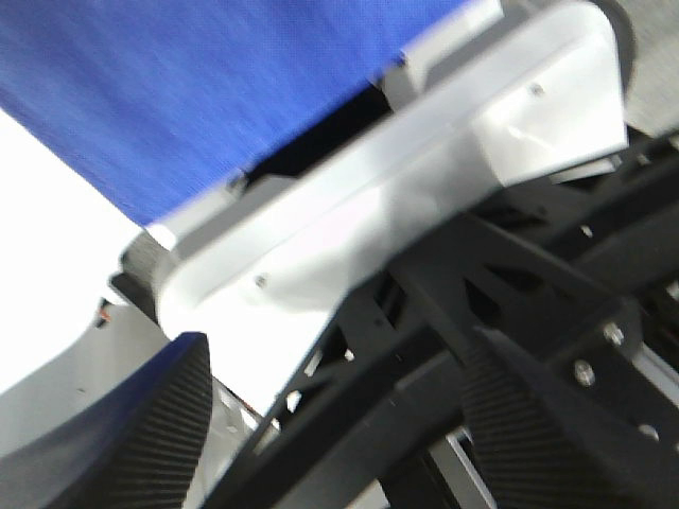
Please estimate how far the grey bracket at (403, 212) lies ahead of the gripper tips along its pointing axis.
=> Roughly 34.9 centimeters.
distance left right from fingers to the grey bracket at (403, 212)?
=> Right by 6.6 centimeters.
